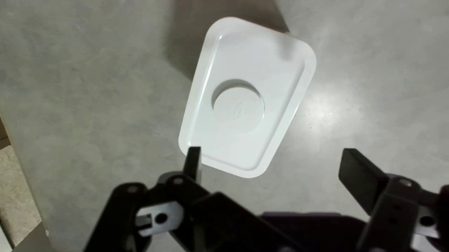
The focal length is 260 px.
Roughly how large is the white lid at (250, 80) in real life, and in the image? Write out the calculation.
Real size ≈ 16.0 cm
Edge pixels: (220, 169), (268, 29)
Size in the image = sqrt((268 - 220)^2 + (169 - 29)^2) = 148 px
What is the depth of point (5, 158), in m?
1.630
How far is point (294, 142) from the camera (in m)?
0.450
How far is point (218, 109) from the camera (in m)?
0.258
